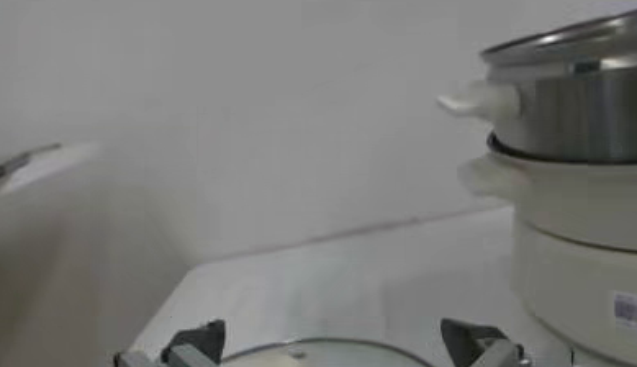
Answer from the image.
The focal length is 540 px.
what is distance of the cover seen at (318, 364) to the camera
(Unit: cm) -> roughly 44.2cm
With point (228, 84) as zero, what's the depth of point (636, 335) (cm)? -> roughly -37.9cm
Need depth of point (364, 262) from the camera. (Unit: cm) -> roughly 64.3cm
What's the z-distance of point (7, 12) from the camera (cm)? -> roughly 71.2cm
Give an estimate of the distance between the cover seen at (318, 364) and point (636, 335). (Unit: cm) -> roughly 23.3cm
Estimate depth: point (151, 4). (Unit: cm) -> roughly 69.9cm
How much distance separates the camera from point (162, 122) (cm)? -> roughly 73.5cm
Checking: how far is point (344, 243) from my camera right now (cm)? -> roughly 72.9cm
